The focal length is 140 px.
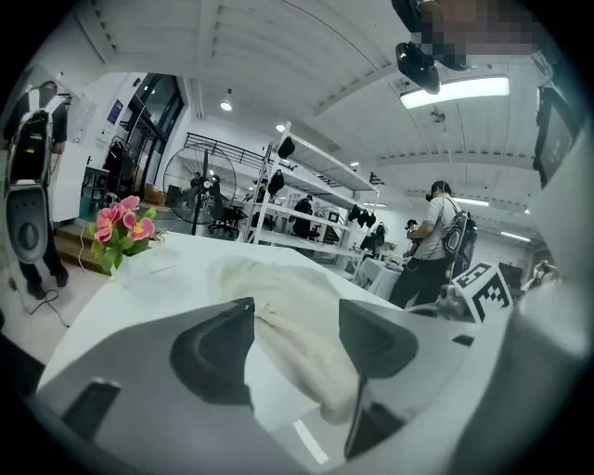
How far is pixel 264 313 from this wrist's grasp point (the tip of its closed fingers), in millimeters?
135

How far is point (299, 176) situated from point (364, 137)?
1976 mm

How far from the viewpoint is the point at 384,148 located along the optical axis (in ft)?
7.90

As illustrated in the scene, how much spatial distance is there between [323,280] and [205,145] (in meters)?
1.46

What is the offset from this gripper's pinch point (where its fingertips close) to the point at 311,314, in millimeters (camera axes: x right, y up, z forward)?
(24, -115, 162)

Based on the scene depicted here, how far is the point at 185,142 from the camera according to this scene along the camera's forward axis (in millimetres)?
4667

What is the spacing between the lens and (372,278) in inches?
61.64

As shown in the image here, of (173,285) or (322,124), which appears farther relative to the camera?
(322,124)

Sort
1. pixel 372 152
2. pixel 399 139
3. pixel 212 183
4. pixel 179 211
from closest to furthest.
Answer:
pixel 179 211
pixel 212 183
pixel 399 139
pixel 372 152

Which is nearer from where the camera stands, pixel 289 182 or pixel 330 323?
pixel 330 323

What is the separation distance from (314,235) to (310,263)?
100.24 inches

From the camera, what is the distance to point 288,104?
173.9 centimetres

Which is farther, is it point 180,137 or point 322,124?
point 180,137

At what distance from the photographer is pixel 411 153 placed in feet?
7.02

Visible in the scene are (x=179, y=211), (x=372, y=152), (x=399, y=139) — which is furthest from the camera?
(x=372, y=152)

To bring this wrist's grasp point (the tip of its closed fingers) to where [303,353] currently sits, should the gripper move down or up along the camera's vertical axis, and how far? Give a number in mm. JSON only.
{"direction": "down", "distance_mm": 121}

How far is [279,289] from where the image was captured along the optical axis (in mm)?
334

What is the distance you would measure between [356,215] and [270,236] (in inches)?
52.34

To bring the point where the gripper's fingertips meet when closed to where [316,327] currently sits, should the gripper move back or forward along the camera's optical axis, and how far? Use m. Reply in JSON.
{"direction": "forward", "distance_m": 0.121}

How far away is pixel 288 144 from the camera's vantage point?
1.34m

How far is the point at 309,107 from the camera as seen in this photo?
6.053ft

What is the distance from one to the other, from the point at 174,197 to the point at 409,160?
150.58 inches

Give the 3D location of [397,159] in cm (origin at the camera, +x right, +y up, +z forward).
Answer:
(222.5, 165.3, 246.1)

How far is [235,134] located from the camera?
555.5cm

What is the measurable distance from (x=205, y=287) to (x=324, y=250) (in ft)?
5.86

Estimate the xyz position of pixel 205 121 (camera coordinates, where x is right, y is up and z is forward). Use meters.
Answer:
(-4.168, 5.228, 4.716)

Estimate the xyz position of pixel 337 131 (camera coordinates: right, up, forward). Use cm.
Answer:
(77.1, 193.5, 222.5)
